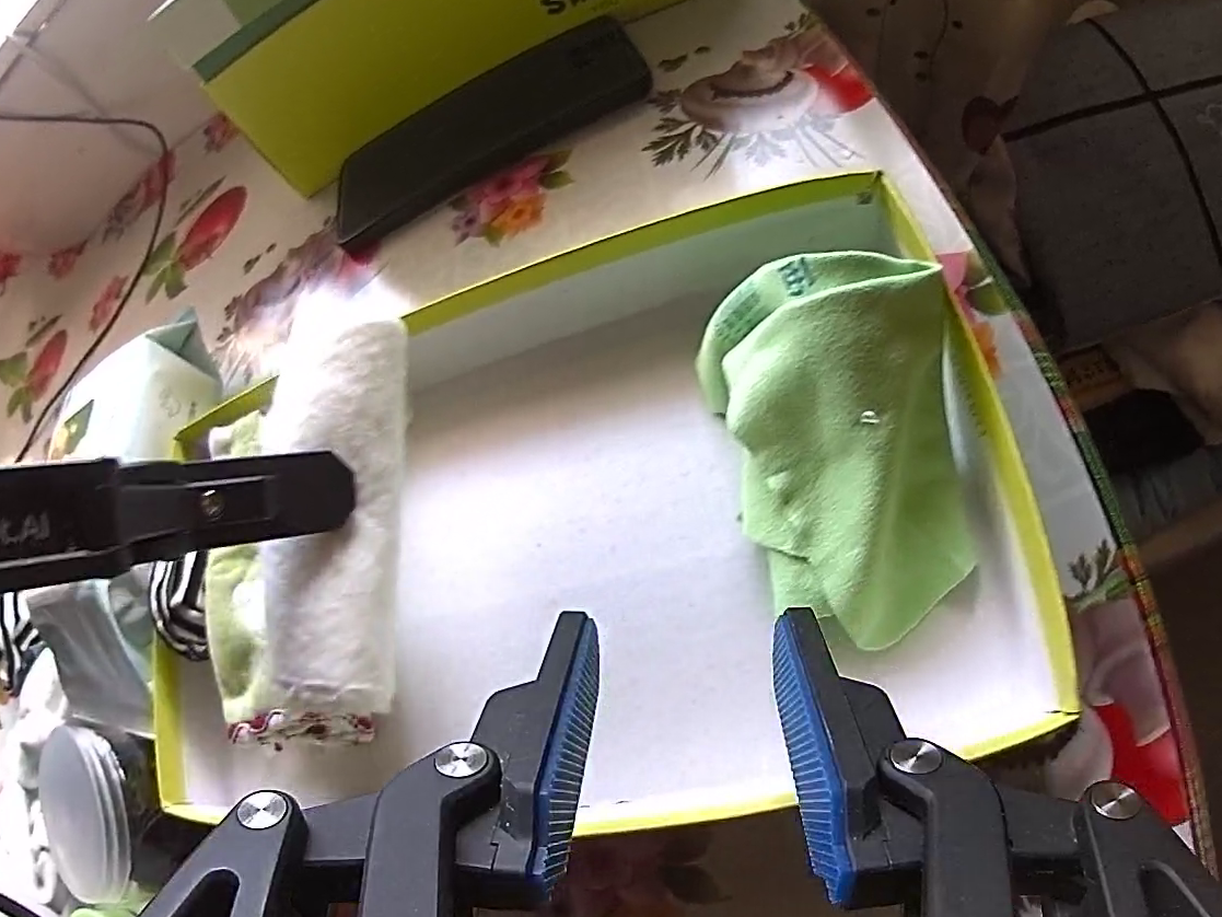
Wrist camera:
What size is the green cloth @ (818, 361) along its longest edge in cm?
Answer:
9.4 centimetres
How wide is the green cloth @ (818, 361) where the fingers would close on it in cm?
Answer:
5.2 centimetres
